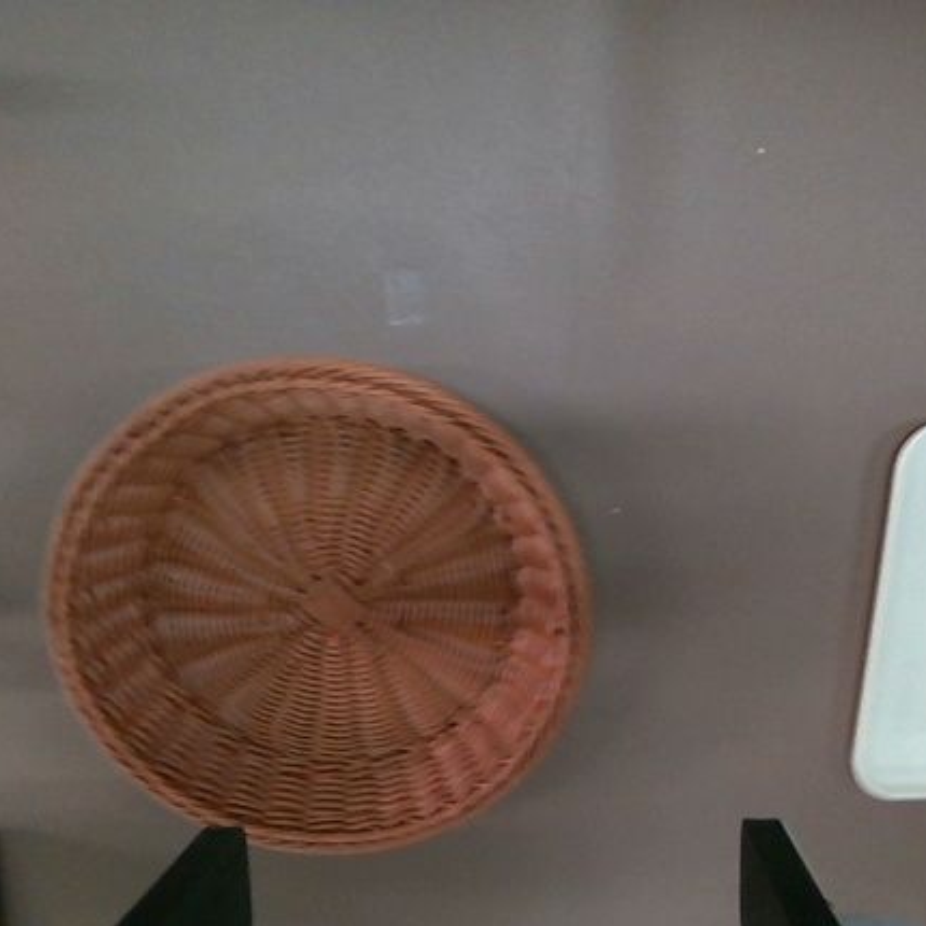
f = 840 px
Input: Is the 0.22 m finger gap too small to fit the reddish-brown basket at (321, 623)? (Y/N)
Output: Y
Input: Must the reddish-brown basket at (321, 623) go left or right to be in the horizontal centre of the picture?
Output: right
